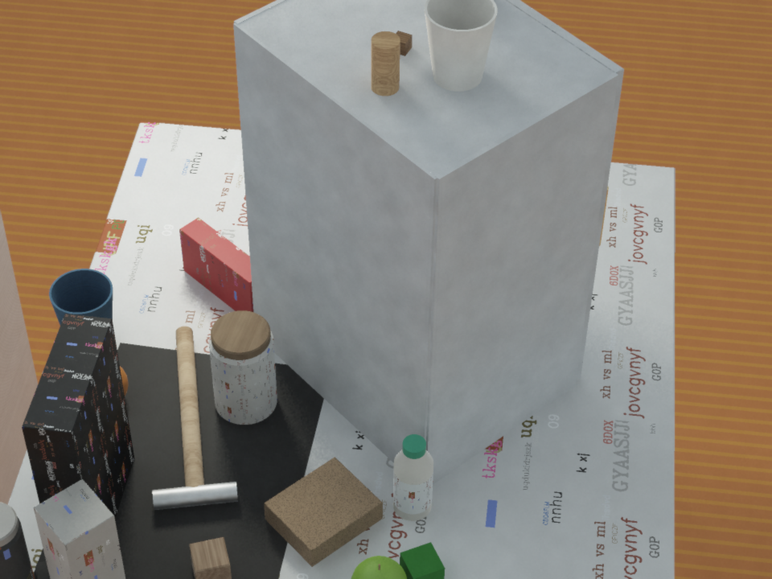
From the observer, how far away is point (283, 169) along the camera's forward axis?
2099mm

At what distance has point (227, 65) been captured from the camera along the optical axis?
4.22 metres

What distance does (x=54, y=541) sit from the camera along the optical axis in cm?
195.1

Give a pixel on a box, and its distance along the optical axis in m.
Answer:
[323,511], 2.156 m

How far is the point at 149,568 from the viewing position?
2136mm

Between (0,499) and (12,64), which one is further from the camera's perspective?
(12,64)

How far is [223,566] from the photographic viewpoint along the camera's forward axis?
6.850ft

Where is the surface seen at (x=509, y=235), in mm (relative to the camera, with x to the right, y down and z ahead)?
(148, -65, 1997)

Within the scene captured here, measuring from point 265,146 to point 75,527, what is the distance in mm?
531

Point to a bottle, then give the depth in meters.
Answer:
(412, 479), 2.129 meters

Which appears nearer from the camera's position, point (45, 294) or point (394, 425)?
point (394, 425)

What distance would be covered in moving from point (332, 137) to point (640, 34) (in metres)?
2.52

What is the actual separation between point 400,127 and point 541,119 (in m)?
0.16

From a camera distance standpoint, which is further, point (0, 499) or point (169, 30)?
point (169, 30)

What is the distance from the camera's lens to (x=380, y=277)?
2035 millimetres

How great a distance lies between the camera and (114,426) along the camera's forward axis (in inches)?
83.92

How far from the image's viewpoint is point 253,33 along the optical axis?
6.582ft

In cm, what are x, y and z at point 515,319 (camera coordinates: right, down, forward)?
(16.5, 3.8, 212.6)

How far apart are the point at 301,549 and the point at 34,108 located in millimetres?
2238
